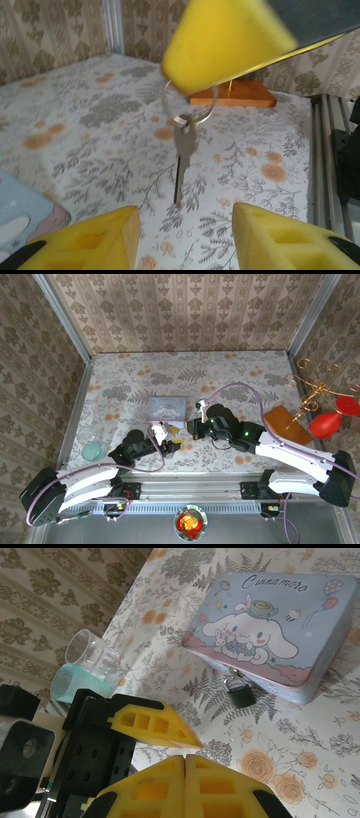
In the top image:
**Question:** What's the depth of the point at 27,118 in this frame (m)? Just the number.
**Answer:** 0.430

**Question:** Need depth of the point at 16,46 from the camera. (Unit: m) Just the number.
**Answer:** 0.555

**Question:** Looking at this photo, what's the depth of the point at 72,93 (m)? Just the number.
**Answer:** 0.528

**Question:** Find the depth of the point at 243,164. (Unit: m) Just the number.
**Answer:** 0.359

**Question:** Compared with the point at 189,89, is the point at 55,59 farther from the camera?
**Answer:** Yes

**Question:** Give an estimate of the distance between the point at 55,59 and the point at 189,89. (Unit: m) Just the number.
**Answer:** 0.731

**Question:** What's the camera's distance to the point at 77,172 (m)? Just the number.
**Answer:** 0.325

**Question:** I'm wondering how far the point at 243,164 is from the point at 16,46. (Unit: m) Just the number.
**Answer:** 0.623

